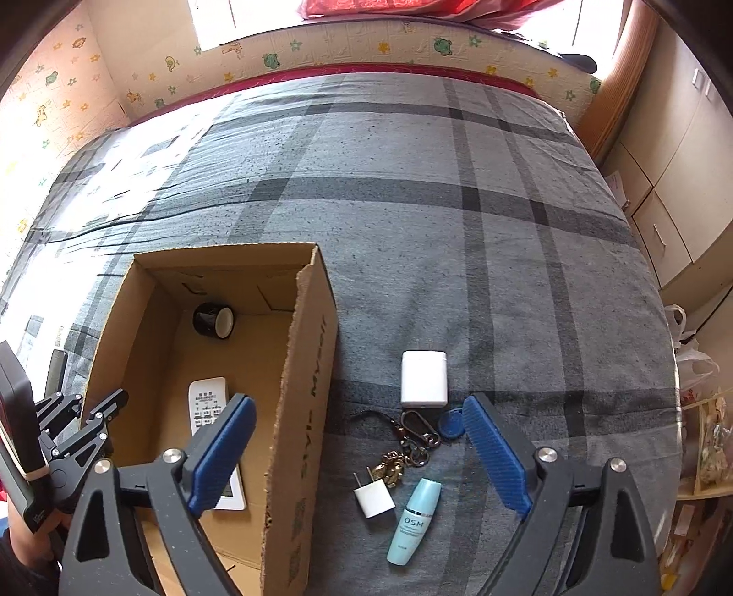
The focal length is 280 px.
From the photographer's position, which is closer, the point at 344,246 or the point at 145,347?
the point at 145,347

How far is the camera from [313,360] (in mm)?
203

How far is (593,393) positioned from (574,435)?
57 millimetres

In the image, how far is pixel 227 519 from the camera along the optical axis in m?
0.208

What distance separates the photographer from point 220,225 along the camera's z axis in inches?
14.72

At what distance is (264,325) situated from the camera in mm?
298

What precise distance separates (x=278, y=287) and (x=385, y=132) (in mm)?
400

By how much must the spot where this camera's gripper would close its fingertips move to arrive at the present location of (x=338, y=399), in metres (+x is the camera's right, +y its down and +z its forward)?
(-0.023, 0.040, 0.131)

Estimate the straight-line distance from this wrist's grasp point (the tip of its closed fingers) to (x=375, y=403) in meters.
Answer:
0.134

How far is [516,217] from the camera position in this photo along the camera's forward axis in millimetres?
346

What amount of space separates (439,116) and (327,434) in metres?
0.614

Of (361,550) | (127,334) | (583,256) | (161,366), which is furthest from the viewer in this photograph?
(583,256)

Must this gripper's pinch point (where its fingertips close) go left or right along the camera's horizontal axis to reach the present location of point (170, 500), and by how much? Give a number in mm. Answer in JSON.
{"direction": "left", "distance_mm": 50}

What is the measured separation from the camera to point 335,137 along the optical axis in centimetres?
45.1

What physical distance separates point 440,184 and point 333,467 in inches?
15.42

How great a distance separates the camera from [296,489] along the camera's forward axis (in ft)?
0.527

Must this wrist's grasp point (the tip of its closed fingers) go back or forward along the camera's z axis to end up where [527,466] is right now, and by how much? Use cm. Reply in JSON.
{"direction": "back", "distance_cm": 6.8}

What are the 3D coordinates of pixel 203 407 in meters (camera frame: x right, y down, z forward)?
(-0.156, 0.088, 0.238)

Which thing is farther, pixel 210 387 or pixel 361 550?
pixel 210 387

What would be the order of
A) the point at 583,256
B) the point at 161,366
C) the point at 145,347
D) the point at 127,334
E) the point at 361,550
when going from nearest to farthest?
1. the point at 361,550
2. the point at 127,334
3. the point at 145,347
4. the point at 161,366
5. the point at 583,256

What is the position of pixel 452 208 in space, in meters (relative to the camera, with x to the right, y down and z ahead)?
(0.126, -0.152, 0.356)

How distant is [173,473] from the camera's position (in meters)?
0.058

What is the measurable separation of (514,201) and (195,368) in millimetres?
491

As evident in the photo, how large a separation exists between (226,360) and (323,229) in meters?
0.202

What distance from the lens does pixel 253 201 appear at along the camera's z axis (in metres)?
0.386

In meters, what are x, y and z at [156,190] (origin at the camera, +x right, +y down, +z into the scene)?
(-0.456, -0.285, 0.457)
